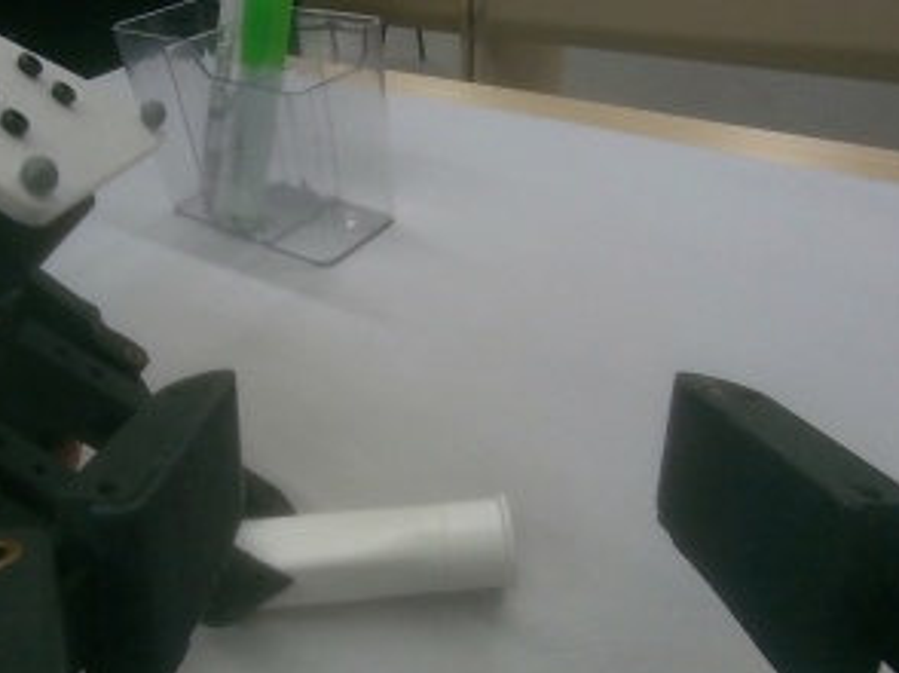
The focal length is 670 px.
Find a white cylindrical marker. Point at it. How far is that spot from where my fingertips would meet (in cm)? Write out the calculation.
Where the fingertips would meet: pixel (443, 406), depth ≈ 11.2 cm
White cylindrical marker: pixel (374, 555), depth ≈ 18.4 cm
Ahead = object depth - fingertip depth = 18.4 - 11.2 = 7.2 cm
Right of the fingertips ≈ -1.3 cm
Down from the fingertips ≈ 4.6 cm
Total distance = √(ahead² + right² + down²) = √(7.2² + (-1.3)² + 4.6²) = 8.6 cm
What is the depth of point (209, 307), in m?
0.315
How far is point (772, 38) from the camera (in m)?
1.431
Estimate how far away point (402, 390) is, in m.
0.263
